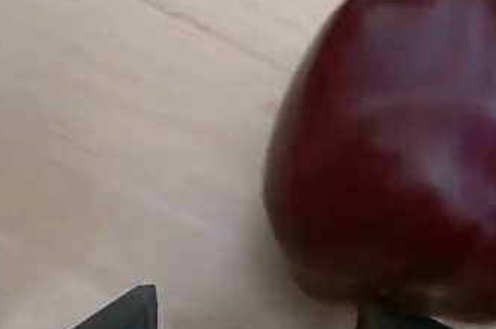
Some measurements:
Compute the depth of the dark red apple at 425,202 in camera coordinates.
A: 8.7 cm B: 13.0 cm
A
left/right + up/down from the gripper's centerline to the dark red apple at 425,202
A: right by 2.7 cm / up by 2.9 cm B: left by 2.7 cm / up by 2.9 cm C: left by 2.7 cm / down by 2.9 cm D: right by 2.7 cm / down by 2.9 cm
A
